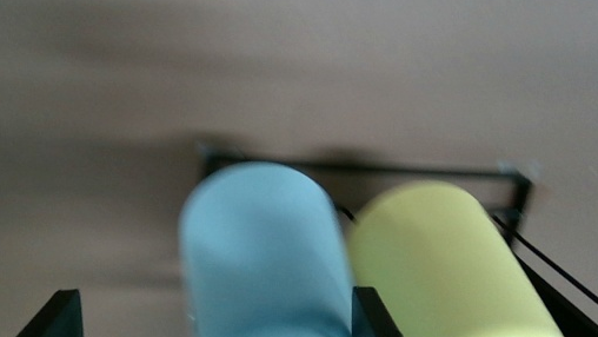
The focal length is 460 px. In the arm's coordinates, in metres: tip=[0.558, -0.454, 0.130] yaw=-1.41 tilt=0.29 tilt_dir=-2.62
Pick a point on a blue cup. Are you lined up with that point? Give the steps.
Blue cup: pixel (268, 289)
Spot straight below the gripper: (218, 296)
Gap right in the picture ≈ 0.018 m
Gap up in the picture ≈ 0.004 m
Picture right, in the arm's axes = (cos(yaw), sin(yaw)) = (cos(-1.41), sin(-1.41)) = (0.160, -0.987)
Picture up, in the arm's axes = (-sin(yaw), cos(yaw)) = (0.987, 0.160)
Move = gap right × picture right + gap up × picture up = 0.018 × (0.160, -0.987) + 0.004 × (0.987, 0.160) = (0.007, -0.017) m
Goal = tip + move = (0.558, -0.454) + (0.007, -0.017) = (0.565, -0.471) m
Distance to move = √(0.007² + (-0.017)²) = 0.018 m
Lined up (within 0.02 m)? 0.018 < 0.02, so yes
